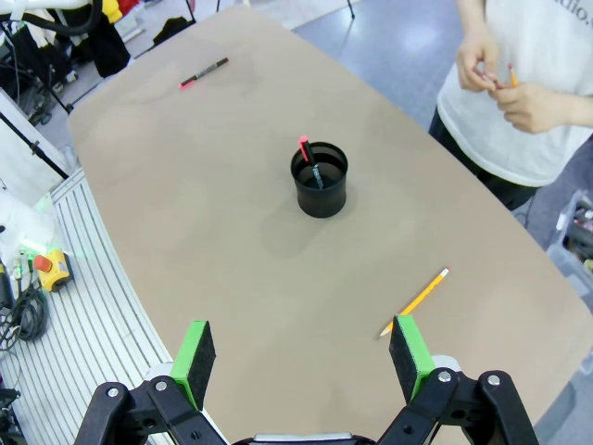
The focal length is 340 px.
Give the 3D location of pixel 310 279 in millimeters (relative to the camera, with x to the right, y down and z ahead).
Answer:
(20, 74, 516)

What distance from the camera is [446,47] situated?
1.949m

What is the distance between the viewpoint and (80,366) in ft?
2.049

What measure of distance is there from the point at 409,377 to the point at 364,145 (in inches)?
20.98

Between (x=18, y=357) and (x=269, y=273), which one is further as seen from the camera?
(x=18, y=357)

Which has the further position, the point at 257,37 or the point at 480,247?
the point at 257,37

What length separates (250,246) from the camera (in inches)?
21.50

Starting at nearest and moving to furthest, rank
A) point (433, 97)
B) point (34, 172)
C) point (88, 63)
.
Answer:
point (34, 172), point (433, 97), point (88, 63)

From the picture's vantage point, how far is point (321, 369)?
1.523ft

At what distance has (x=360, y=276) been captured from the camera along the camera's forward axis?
0.508m

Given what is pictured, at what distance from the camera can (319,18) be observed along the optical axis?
2.159 meters

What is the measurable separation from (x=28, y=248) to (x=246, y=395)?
0.685 m

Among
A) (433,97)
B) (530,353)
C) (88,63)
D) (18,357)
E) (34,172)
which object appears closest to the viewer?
(530,353)

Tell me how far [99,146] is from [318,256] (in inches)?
22.24

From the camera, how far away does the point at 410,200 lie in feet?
1.791

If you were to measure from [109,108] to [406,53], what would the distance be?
1.917 meters

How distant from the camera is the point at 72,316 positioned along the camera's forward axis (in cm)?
67.1

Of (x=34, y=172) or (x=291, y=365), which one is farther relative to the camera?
(x=34, y=172)

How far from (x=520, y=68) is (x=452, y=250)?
0.356 meters

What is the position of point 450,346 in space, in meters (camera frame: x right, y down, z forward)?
(0.231, 0.173, 0.453)

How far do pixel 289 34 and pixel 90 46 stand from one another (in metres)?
1.392

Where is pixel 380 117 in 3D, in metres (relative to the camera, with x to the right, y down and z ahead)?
(0.160, -0.221, 0.616)

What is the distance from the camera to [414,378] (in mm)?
106
